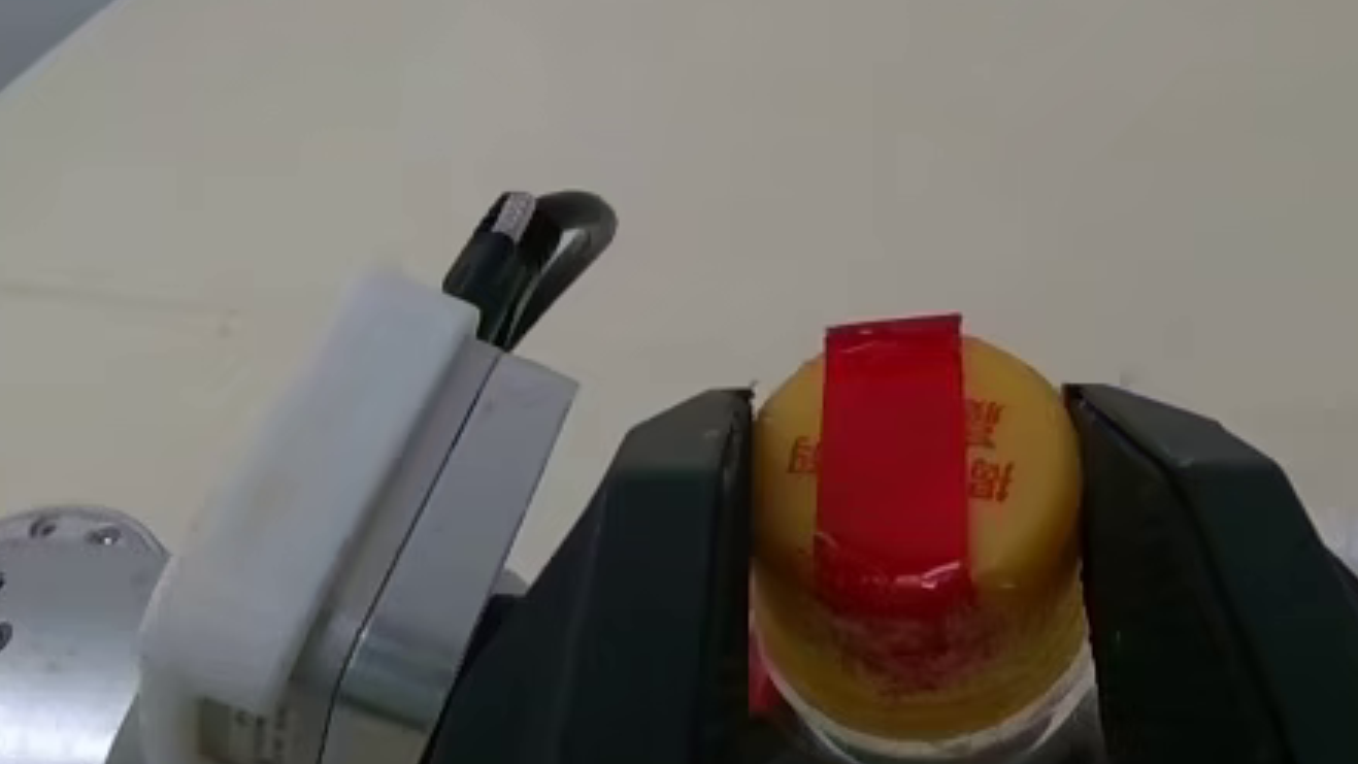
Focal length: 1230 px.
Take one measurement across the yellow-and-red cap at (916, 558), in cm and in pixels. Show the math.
Actual size: about 3.4 cm
Edges: (907, 321), (923, 741)
Apparent size = sqrt((923 - 907)^2 + (741 - 321)^2) = 420 px
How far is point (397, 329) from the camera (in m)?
0.120
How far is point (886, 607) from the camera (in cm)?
8.9
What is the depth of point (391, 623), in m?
0.109
